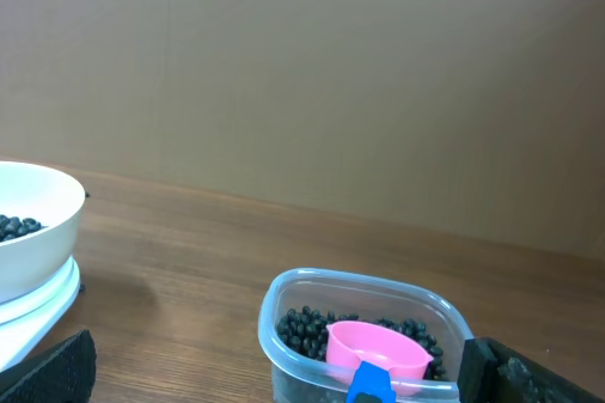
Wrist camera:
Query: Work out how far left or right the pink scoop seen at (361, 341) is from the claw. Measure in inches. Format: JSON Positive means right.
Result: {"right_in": 2.4}
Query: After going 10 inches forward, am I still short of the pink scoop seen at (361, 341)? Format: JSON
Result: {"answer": false}
